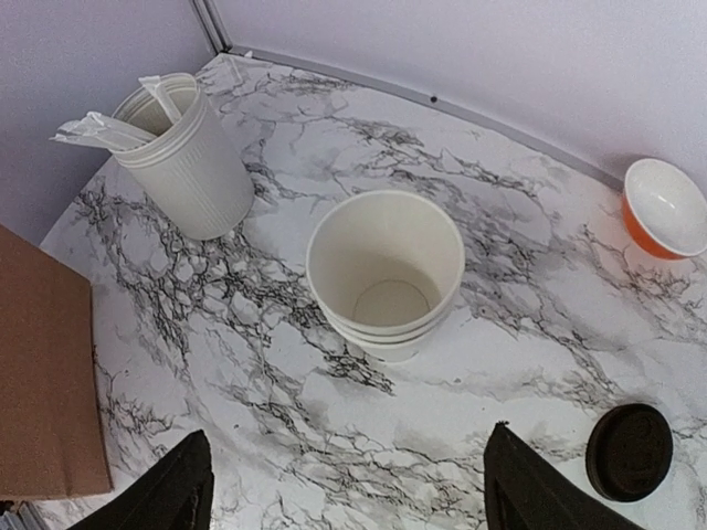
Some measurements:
To place the small orange-and-white bowl at (664, 204) at the top cup at (387, 251), which direction across the image would it travel, left or right?
Answer: Left.
In this photo, is the black lid at (630, 449) on the right or the left side of the gripper?
Answer: Right.
Is 20 centimeters of forward travel enough to carry the fingertips beyond the point where they line up with the small orange-and-white bowl at (664, 204)? Return a boolean.
Answer: False
As seen in the frame, should the top cup at (387, 251) be carried up or down to reach the black lid at (630, 449)?
Answer: Down.
To get to the black lid at (630, 449), does the small orange-and-white bowl at (664, 204) need to travel up or down in the frame?
Answer: Down.
